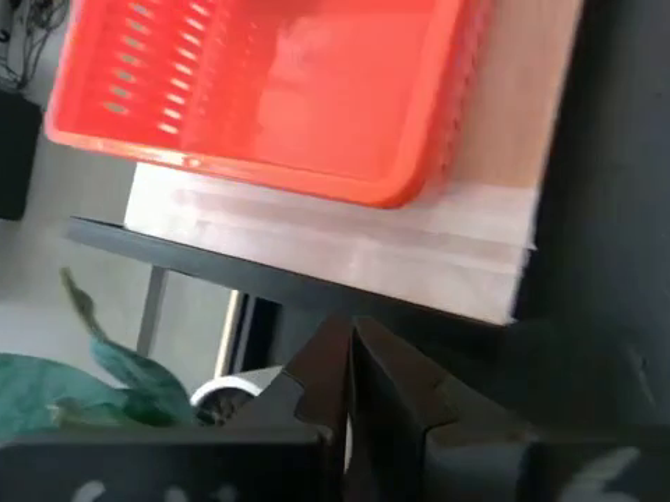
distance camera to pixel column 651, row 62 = 10 in
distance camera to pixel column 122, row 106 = 8 in
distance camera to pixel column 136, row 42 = 8 in
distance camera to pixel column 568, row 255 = 11 in
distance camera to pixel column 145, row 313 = 65 in
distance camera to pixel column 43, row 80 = 86 in
